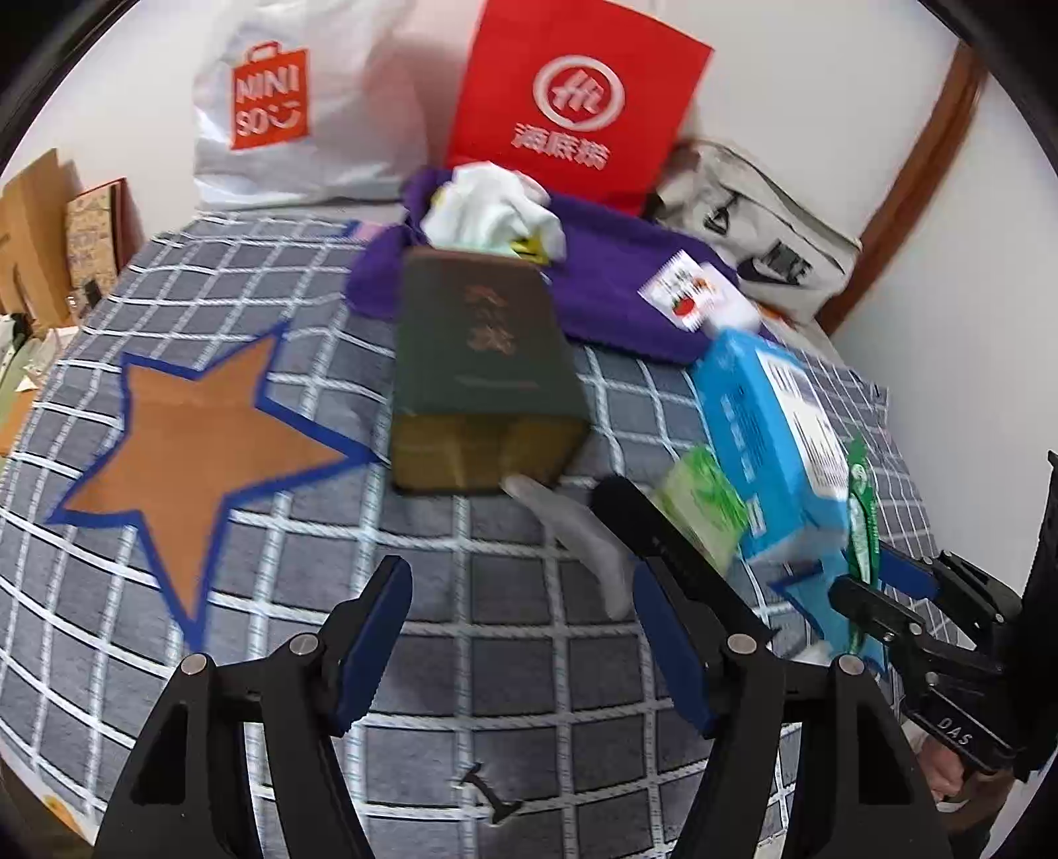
> Scanning the photo from left to right, which object comes up first: the white glove or the light green packet @ (704, 496)?
the white glove
> Which is horizontally closer to the left edge of the image, the light green packet @ (704, 496) or the white glove?
the white glove
> To focus on the small strawberry sachet @ (681, 291) instead of the light green packet @ (704, 496), should a photographer set the lens farther or nearer?
farther
> In a top-to-bottom list of what's in the photo, would the blue wipes pack be placed ahead of the white glove?
no
> Which of the small strawberry sachet @ (681, 291) or the light green packet @ (704, 496) could the wrist camera touch with a shorter straight move?
the light green packet
> Before grasping, the arm should get the blue wipes pack into the image centre. Should the camera yaw left or right?
right
